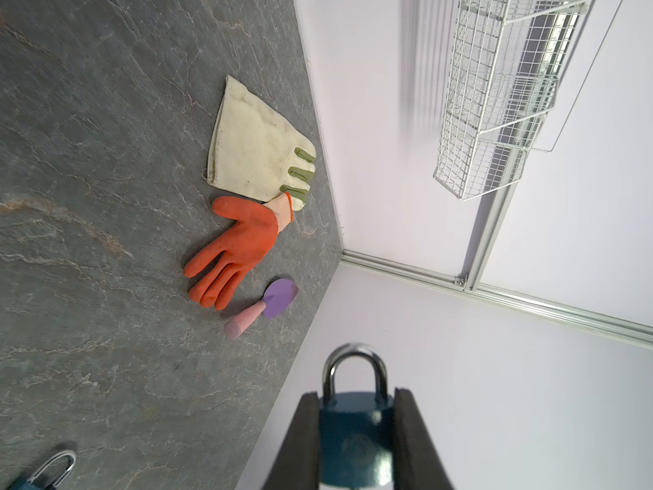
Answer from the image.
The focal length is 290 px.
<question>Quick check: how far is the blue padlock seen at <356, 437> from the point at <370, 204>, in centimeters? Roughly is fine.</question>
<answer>70 cm.</answer>
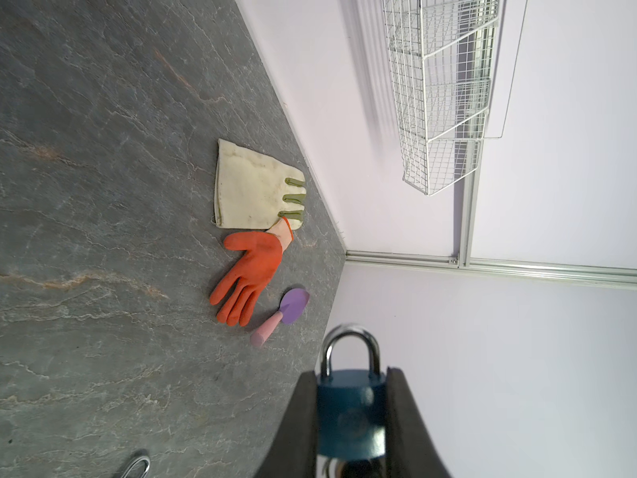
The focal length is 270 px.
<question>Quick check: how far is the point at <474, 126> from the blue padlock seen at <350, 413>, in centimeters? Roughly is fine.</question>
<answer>55 cm.</answer>
